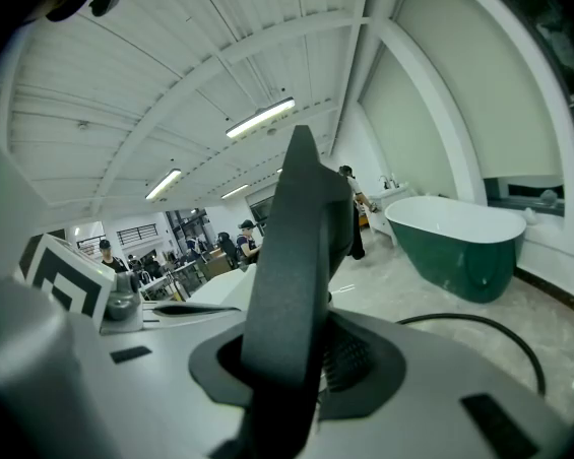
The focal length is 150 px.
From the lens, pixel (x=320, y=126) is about 3.57 metres away.
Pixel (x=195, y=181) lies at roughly 3.88 metres from the camera.
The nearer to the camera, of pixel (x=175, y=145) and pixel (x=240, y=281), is pixel (x=240, y=281).
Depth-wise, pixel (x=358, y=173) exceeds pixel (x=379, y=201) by 1.61 metres.
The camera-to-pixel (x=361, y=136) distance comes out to 2.55 metres.
